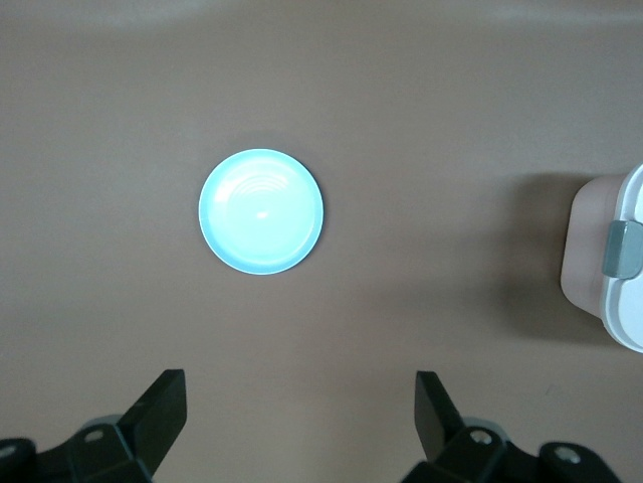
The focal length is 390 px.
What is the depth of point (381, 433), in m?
0.63
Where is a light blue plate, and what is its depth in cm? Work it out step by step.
Position in the image: (259, 201)
Edges: (261, 149), (261, 274)
Apparent size = 274 - 149 = 125 px
Real size ≈ 18.5 cm
Depth = focal length × real size / apparent size = 390 × 18.5 / 125 = 57.7 cm
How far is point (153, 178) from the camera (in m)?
0.59
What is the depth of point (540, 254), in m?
0.59
